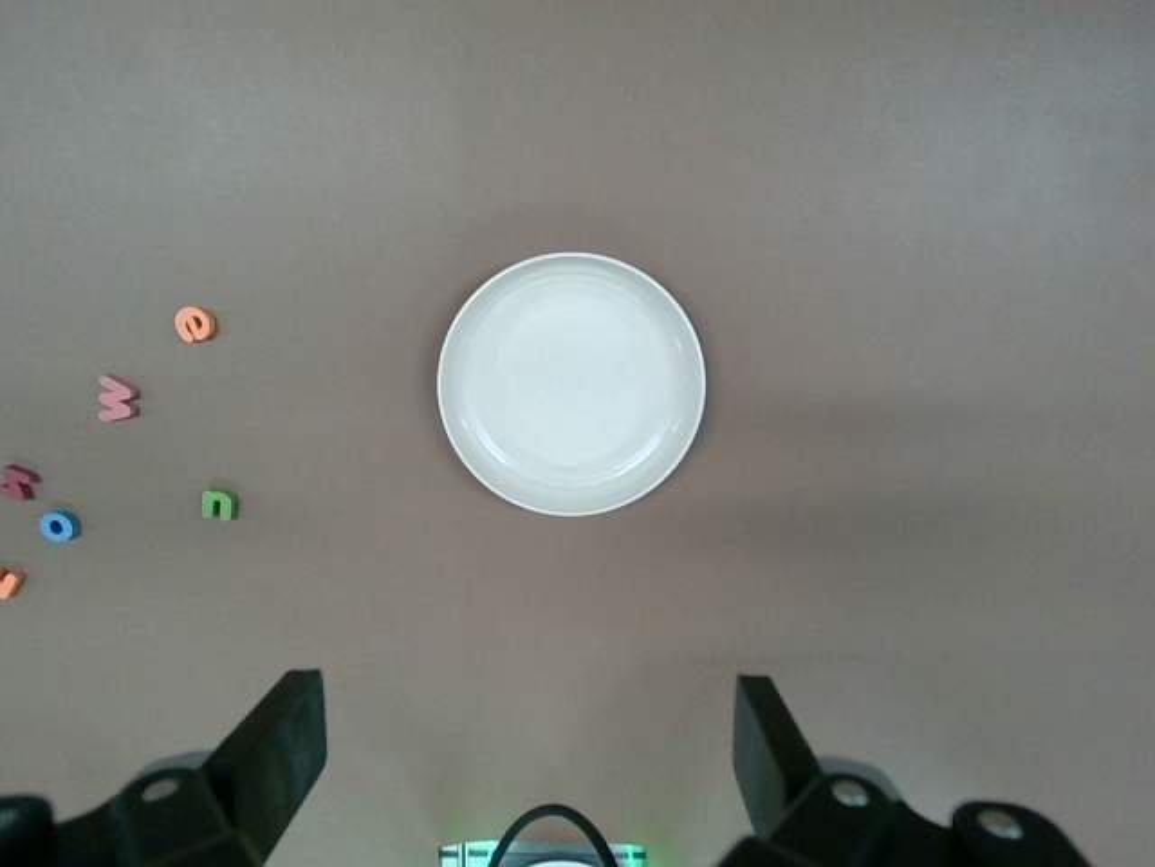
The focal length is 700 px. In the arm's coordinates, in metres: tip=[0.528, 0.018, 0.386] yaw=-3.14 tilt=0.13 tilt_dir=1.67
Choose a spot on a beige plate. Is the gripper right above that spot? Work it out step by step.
Beige plate: pixel (569, 383)
Going straight down, the gripper lands at: (556, 392)
Offset right in the picture ≈ 0.010 m
Offset up in the picture ≈ 0.007 m
Picture right, in the arm's axes = (cos(yaw), sin(yaw)) = (cos(-3.14), sin(-3.14)) = (-1.000, -0.002)
Picture up, in the arm's axes = (-sin(yaw), cos(yaw)) = (0.002, -1.000)
Move = offset right · picture right + offset up · picture up = 0.010 · (-1.000, -0.002) + 0.007 · (0.002, -1.000) = (-0.010, -0.007) m
New position = tip + move = (0.528, 0.018) + (-0.010, -0.007) = (0.518, 0.011) m
Length of the move = √((-0.010)² + (-0.007)²) = 0.012 m
Lined up (within 0.02 m)? 0.012 < 0.02, so yes
